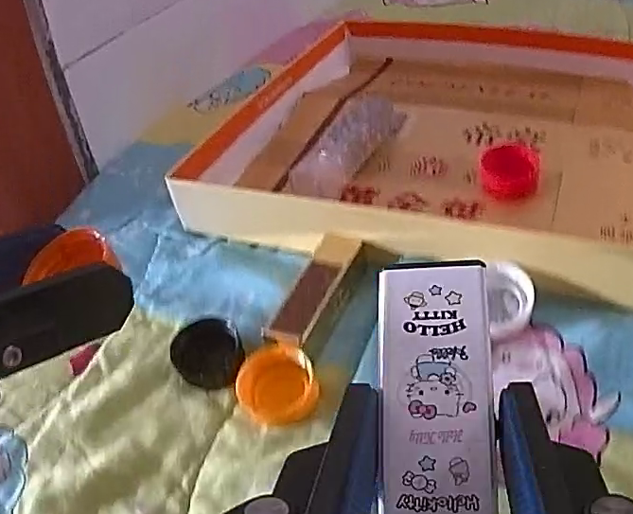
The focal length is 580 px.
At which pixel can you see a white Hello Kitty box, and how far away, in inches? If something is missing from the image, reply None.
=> (440, 441), 4 inches
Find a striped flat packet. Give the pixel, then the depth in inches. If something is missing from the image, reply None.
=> None
